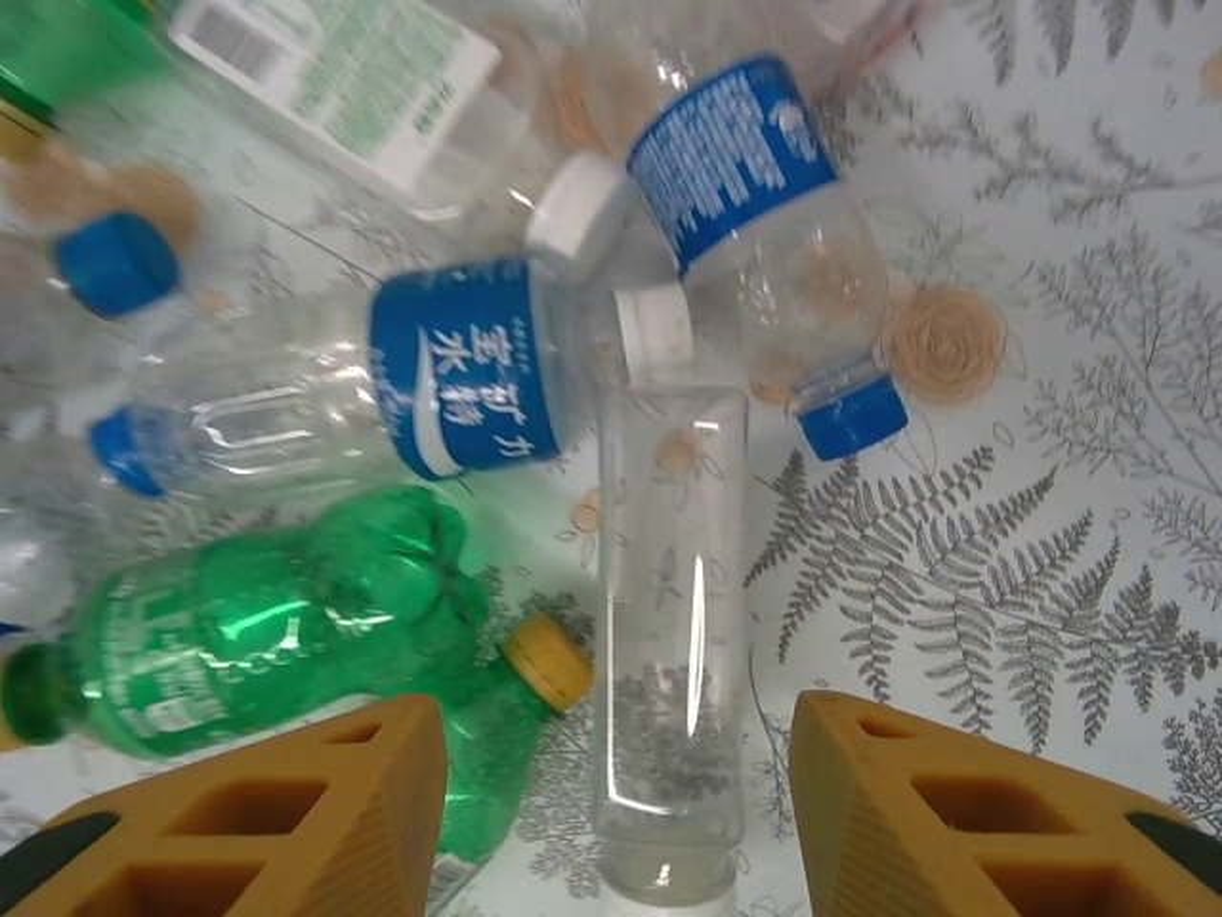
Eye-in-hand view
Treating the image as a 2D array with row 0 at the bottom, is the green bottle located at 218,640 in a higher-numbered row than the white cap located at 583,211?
no
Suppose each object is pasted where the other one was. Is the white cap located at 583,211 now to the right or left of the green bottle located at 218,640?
left
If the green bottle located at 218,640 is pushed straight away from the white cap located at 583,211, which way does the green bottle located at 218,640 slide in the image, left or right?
left
